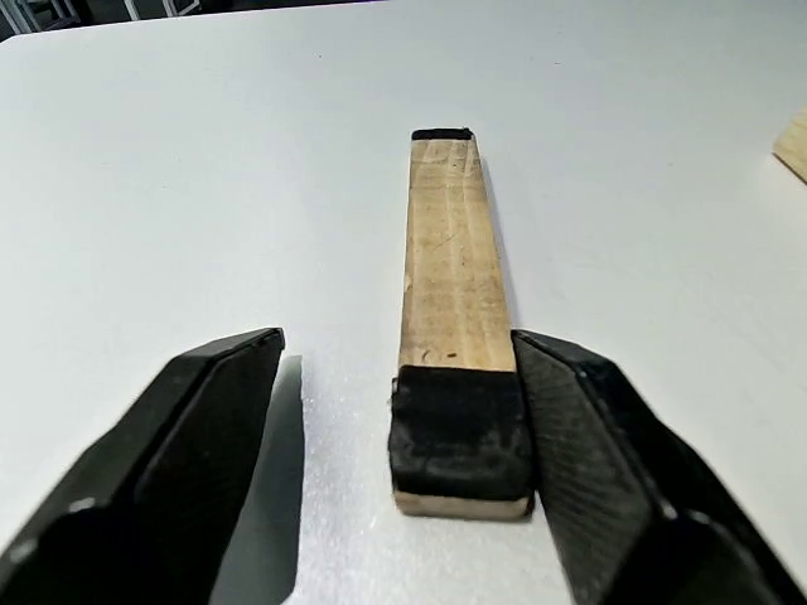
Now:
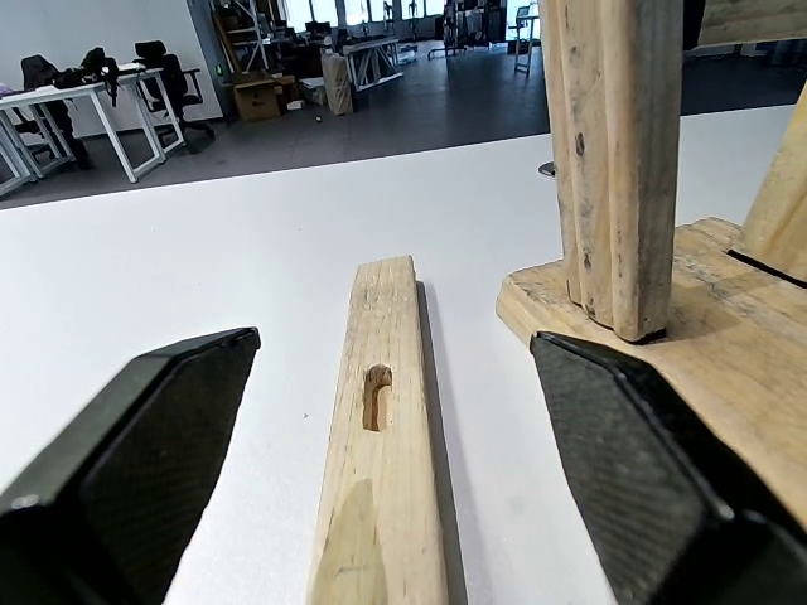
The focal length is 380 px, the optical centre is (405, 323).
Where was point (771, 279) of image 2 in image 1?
out of view
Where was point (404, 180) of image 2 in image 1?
out of view
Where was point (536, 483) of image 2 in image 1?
out of view
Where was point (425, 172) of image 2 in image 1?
out of view
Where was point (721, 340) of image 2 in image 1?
out of view
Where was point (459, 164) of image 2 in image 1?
out of view
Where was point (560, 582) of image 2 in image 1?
out of view
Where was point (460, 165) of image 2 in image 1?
out of view
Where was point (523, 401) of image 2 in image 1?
out of view
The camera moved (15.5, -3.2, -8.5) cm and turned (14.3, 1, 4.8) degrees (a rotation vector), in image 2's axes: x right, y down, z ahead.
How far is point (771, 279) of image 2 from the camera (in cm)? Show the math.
In image 1: out of view, so can't triangulate
Depth ≈ 17.3 cm
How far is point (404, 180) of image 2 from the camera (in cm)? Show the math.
In image 1: out of view, so can't triangulate
Depth ≈ 39.4 cm
